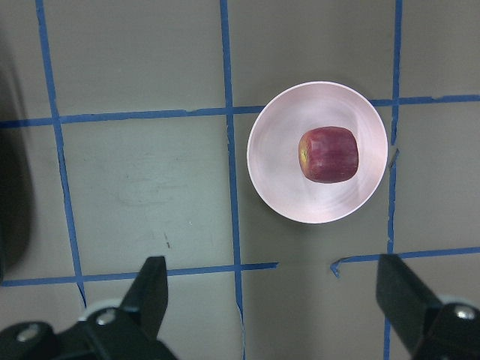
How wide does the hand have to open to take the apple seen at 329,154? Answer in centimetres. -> About 7.5 centimetres across.
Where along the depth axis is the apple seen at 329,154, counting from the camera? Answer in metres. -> Roughly 0.429 metres.
